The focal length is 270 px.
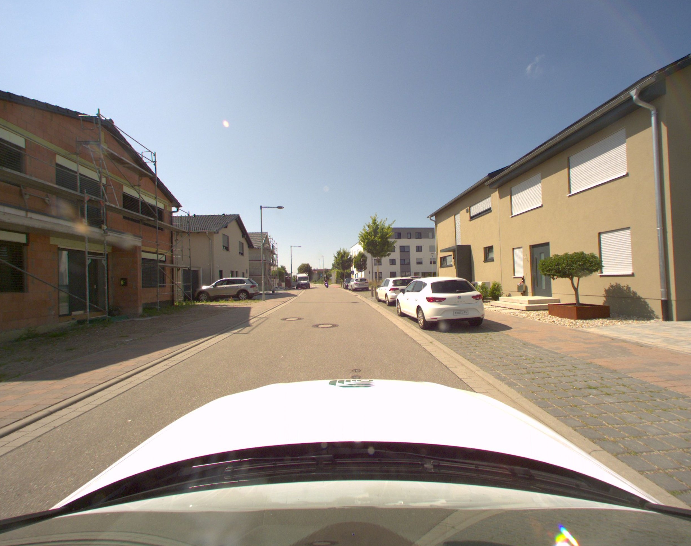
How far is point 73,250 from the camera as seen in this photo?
965cm

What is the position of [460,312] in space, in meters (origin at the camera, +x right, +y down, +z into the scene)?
(2.87, 0.97, 6.76)

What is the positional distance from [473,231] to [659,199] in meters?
9.46

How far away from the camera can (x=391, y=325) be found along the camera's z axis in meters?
8.69

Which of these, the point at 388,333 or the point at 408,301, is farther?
the point at 408,301

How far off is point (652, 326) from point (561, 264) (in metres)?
2.32

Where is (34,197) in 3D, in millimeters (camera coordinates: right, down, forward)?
(-9482, -2258, 8411)

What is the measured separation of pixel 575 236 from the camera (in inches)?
376

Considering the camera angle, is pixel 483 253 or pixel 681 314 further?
pixel 483 253

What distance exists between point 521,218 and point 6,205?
18.0 m

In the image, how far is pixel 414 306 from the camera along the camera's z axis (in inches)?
325

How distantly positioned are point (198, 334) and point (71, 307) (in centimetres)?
583

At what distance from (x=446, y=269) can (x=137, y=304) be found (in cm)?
1869

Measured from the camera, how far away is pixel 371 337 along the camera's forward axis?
6.90m

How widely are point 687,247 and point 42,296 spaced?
18207 mm

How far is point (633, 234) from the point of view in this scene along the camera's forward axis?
303 inches

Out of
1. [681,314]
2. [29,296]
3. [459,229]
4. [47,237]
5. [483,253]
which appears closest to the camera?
[681,314]

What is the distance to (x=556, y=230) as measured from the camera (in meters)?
10.4

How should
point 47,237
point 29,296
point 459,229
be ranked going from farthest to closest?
point 459,229
point 47,237
point 29,296

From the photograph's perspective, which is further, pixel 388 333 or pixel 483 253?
pixel 483 253

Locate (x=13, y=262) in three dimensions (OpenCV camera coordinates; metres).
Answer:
(-9.70, -0.30, 8.02)

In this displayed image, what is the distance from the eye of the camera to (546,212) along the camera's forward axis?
35.5ft

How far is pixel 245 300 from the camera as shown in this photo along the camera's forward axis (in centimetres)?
1789
